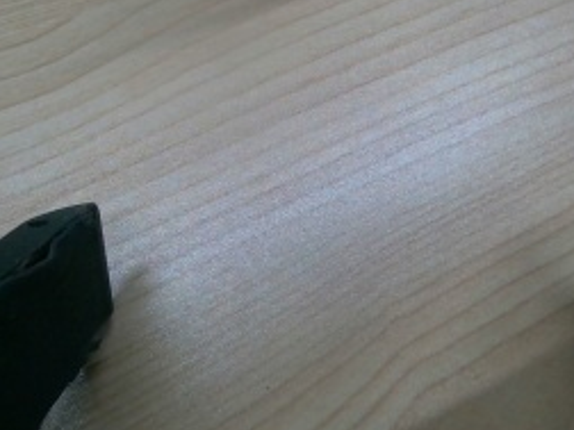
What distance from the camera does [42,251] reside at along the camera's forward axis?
71 mm

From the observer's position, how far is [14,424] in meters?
0.065

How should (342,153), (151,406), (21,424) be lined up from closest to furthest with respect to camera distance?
(21,424) < (151,406) < (342,153)

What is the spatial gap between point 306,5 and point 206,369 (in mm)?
95

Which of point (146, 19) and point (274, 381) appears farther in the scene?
point (146, 19)

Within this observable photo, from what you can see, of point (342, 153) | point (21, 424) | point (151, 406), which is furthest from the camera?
point (342, 153)

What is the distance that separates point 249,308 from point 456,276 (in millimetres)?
42

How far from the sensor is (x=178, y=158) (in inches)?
4.42

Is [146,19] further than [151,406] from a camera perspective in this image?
Yes

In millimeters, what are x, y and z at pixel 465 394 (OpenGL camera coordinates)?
(33, -33, -91)

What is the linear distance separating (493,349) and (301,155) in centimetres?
5.6

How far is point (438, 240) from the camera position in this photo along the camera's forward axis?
0.103 m

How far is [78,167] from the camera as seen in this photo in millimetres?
112

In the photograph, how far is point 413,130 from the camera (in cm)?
11.4

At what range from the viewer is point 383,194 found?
0.108 metres

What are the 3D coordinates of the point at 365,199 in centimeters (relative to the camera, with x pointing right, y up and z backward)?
(1.7, 0.4, -10.7)

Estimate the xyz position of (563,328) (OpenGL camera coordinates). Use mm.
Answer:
(54, -22, -95)

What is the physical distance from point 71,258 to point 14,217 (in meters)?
0.041

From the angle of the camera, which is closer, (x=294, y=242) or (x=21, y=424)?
(x=21, y=424)

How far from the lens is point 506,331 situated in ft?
0.313

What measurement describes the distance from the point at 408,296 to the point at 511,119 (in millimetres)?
51

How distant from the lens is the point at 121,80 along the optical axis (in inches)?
4.79
